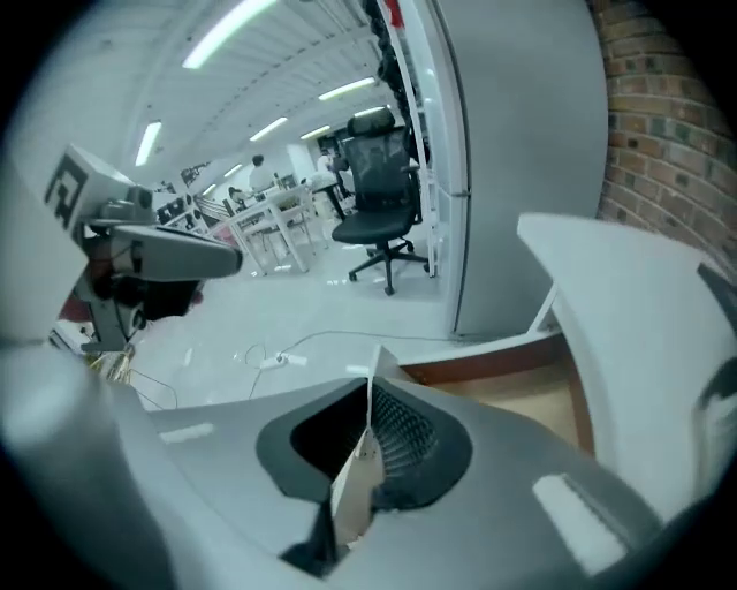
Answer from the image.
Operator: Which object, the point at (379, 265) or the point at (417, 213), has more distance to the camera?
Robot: Farther: the point at (379, 265)
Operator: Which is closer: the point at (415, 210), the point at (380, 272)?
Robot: Should be the point at (415, 210).
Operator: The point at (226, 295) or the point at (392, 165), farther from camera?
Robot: The point at (226, 295) is farther.
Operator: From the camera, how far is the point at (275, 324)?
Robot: That's 1.2 metres.
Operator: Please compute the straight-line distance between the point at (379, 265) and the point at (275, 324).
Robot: About 1.0 metres, straight-line.
